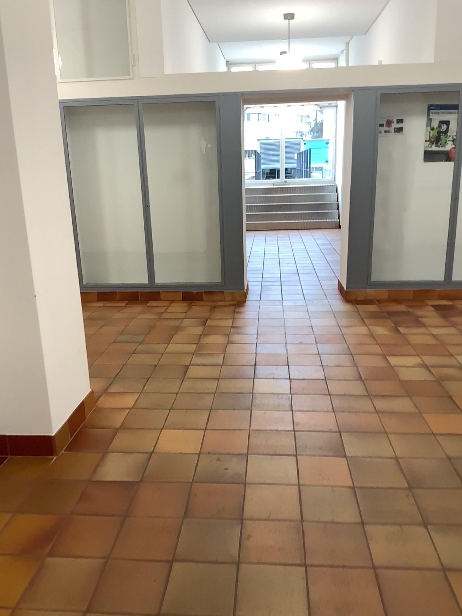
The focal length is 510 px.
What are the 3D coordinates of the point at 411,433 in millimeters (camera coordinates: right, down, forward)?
(1005, 730, 2834)

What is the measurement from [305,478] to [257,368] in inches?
56.1

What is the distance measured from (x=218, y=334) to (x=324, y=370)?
47.0 inches

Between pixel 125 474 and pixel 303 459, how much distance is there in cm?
90

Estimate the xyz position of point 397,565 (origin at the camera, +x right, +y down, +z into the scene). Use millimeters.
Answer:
(626, 990, 1918)

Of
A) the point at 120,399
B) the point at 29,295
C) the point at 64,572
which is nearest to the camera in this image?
the point at 64,572

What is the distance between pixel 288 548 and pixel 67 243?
6.28ft

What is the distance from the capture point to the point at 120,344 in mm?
4422

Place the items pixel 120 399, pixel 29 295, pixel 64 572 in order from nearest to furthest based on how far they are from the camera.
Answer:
pixel 64 572 → pixel 29 295 → pixel 120 399

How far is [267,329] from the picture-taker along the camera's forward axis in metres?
4.70

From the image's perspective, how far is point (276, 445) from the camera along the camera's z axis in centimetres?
276

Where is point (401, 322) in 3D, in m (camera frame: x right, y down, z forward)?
(1.62, 0.20, 4.83)

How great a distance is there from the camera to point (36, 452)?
106 inches

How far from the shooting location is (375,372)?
12.1 feet

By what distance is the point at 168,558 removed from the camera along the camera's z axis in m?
1.98

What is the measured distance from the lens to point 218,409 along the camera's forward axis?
10.5 ft

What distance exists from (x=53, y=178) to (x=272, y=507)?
6.45 ft

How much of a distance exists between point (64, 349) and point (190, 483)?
3.35 ft

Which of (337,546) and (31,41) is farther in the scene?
(31,41)

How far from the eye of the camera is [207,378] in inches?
145

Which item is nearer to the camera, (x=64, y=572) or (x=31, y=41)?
(x=64, y=572)

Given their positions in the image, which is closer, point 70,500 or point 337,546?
point 337,546

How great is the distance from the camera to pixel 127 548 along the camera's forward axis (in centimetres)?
204
